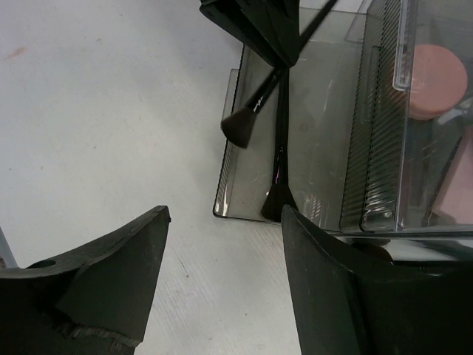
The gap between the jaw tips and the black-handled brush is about 11.2 cm.
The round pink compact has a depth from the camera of 20.8 cm.
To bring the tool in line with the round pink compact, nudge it right.
